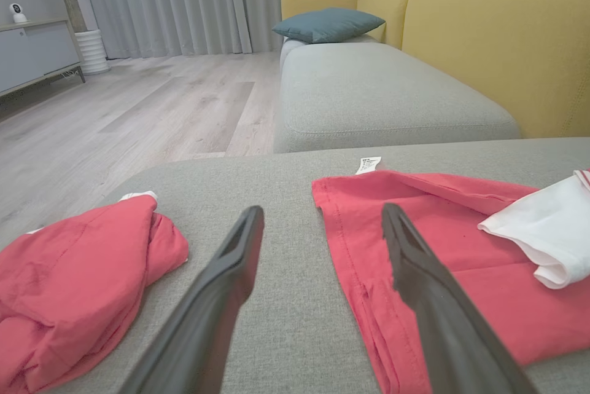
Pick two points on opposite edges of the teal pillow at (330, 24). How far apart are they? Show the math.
Physical span ≈ 65.5 cm
Edges: (272, 28), (384, 21)
Apparent span = √((384 − 272)² + (28 − 21)²) = 112 px
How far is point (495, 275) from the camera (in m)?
0.238
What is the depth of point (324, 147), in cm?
63.1
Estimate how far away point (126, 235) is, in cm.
25.9
